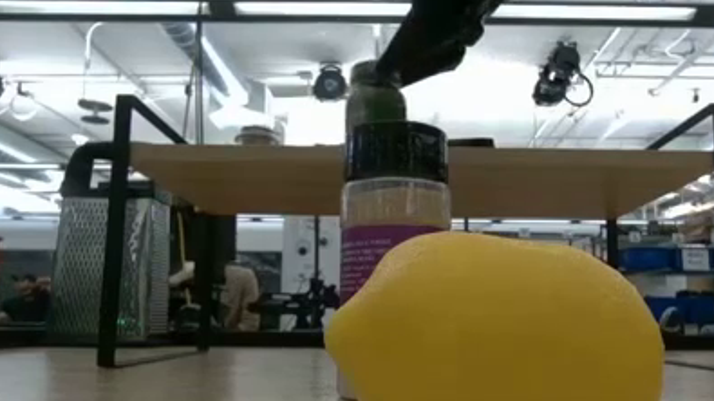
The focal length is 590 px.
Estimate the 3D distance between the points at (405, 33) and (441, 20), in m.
0.031
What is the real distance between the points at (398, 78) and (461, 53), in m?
0.076
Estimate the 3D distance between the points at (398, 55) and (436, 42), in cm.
3.3
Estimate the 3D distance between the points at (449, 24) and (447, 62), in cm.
8.4
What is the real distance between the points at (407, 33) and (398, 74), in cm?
7.0
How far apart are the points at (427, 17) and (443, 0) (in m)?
0.025
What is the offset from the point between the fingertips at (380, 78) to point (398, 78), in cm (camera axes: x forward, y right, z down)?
2.8, 1.6, -0.8
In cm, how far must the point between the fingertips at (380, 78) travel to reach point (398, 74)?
3.5
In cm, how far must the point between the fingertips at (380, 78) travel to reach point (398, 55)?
4.0
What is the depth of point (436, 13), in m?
0.483
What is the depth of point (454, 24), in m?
0.474
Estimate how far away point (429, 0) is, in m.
0.477
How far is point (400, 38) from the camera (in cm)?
48.5
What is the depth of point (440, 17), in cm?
48.2
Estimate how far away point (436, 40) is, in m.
0.479
